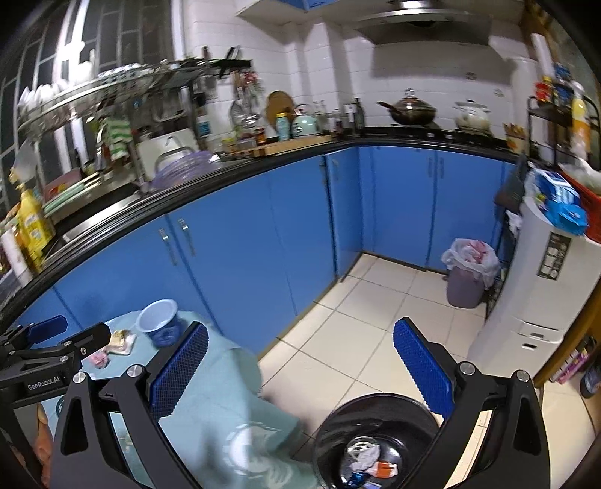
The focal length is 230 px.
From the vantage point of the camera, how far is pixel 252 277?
2.729 feet

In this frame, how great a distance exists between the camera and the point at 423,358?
0.076 metres

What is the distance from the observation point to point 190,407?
0.777 ft

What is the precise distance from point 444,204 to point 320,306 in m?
0.877

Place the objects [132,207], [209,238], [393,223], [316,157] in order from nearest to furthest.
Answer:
[132,207]
[209,238]
[316,157]
[393,223]

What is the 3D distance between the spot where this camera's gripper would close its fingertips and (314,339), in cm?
98.3

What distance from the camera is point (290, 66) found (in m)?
1.282

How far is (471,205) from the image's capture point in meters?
0.941

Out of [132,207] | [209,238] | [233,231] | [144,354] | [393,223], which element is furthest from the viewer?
[393,223]

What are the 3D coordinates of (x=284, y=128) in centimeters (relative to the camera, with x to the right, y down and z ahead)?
(-10.4, -84.7, 136.9)

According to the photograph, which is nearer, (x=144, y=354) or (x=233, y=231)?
(x=144, y=354)

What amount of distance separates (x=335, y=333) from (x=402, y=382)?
0.400 metres

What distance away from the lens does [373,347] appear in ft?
3.110

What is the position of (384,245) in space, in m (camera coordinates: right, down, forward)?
(0.549, -0.065, 1.441)

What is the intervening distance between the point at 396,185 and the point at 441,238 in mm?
402

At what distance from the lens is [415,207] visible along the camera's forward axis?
116.7 cm

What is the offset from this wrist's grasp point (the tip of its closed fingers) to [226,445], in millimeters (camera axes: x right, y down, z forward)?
(-86, 184, 61)

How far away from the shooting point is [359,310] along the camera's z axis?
45.46 inches

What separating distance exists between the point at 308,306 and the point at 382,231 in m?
0.665

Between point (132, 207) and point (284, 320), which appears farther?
point (284, 320)

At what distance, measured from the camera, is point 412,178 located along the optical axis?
1.091m

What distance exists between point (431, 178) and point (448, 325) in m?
0.756

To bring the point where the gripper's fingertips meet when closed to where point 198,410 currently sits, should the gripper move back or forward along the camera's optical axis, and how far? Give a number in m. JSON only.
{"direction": "forward", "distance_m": 0.103}

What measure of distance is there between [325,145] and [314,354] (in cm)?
94.9

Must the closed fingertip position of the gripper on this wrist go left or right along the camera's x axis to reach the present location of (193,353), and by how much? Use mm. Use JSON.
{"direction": "left", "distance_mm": 50}

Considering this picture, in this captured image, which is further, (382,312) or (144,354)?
(382,312)

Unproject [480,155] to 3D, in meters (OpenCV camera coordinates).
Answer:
(0.872, -0.485, 0.781)
